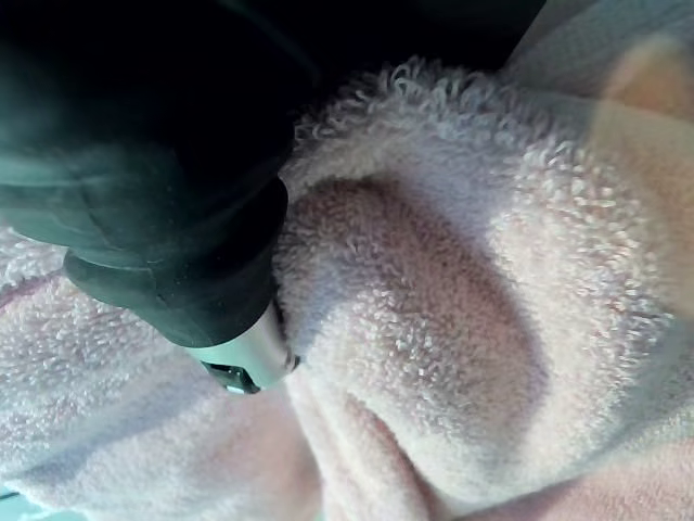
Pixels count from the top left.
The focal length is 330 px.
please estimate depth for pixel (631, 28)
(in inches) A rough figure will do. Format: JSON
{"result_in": 3}
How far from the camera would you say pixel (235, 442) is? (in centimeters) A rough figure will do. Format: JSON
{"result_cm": 14}
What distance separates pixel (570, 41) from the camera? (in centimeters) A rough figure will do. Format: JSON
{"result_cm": 8}
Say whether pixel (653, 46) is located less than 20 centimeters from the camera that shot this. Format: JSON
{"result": true}
